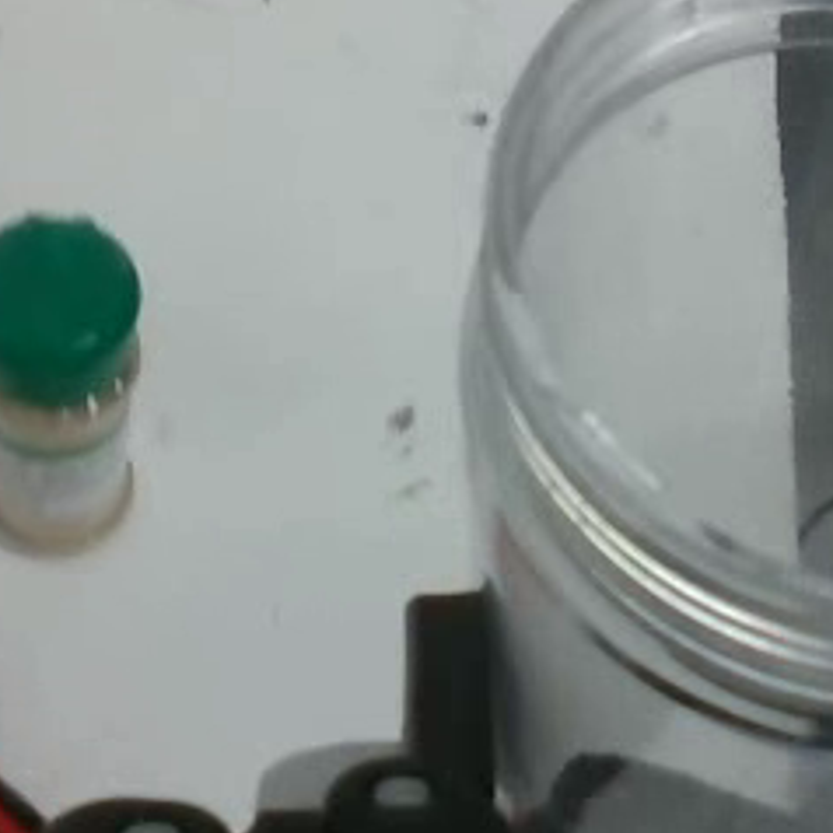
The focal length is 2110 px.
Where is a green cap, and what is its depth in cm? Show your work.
Pixel: (50, 288)
Opposite edges: (50, 218), (50, 404)
Span in pixels = 404 - 218 = 186 px
Real span ≈ 3.9 cm
Distance from the camera = focal length · real span / span in pixels = 2110 · 3.9 / 186 = 44.2 cm
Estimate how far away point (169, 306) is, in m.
0.55
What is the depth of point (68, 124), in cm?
57.2
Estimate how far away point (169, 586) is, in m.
0.52
